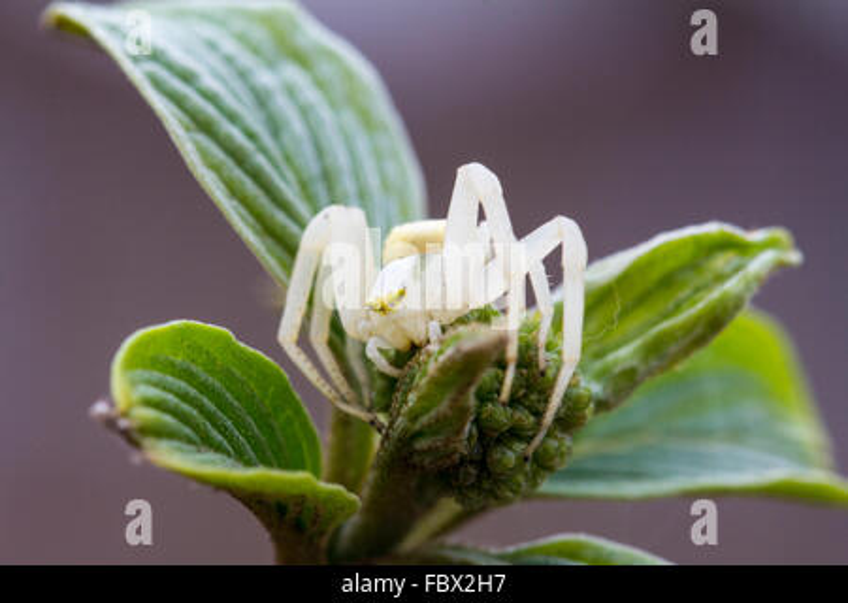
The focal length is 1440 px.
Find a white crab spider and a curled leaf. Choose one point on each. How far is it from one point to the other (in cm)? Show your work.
White crab spider: pixel (430, 285), depth: about 7.8 cm
Curled leaf: pixel (228, 428), depth: about 6.8 cm
Gap across the image: about 1.2 cm
Depth gap = 7.8 - 6.8 = 1.0 cm
Straight-line distance = sqrt(gap across the image^2 + depth gap^2) = sqrt(1.2^2 + 1.0^2) = 1.6 cm
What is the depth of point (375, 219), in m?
0.085
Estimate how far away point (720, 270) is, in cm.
7.7
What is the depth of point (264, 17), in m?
0.090
